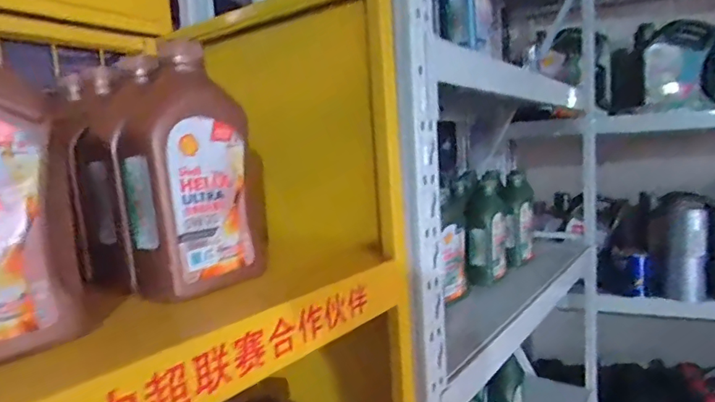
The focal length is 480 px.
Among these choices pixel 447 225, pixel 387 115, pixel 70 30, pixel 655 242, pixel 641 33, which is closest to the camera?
pixel 387 115

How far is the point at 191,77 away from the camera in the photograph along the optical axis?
431 mm

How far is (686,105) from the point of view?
1632 mm

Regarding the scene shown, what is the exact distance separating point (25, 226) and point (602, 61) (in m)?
1.640

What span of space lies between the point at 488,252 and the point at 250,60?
26.76 inches

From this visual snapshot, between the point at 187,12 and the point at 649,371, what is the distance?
194.4cm

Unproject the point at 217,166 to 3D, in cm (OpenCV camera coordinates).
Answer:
(-12.4, -3.1, 43.2)

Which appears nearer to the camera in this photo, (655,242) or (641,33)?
(641,33)

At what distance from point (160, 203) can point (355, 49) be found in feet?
0.831

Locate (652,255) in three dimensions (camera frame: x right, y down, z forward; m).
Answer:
(1.071, 0.199, 1.755)

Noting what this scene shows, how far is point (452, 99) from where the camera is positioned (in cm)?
149.6

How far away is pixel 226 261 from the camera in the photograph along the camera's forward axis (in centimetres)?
43.7

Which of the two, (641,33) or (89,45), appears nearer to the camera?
(89,45)

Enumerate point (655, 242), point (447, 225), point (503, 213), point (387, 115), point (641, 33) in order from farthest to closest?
point (655, 242)
point (641, 33)
point (503, 213)
point (447, 225)
point (387, 115)

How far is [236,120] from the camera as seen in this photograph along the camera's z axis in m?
0.462

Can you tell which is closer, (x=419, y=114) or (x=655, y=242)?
(x=419, y=114)

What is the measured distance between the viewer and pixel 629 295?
156.2 centimetres

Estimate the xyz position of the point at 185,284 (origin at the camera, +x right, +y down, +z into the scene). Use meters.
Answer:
(-0.143, 0.070, 0.403)

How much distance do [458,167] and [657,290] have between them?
72.7 centimetres

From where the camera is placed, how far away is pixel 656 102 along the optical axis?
1.708m

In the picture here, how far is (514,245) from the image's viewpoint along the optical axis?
3.792ft

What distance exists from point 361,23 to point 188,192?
0.811ft

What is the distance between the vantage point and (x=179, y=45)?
433 mm
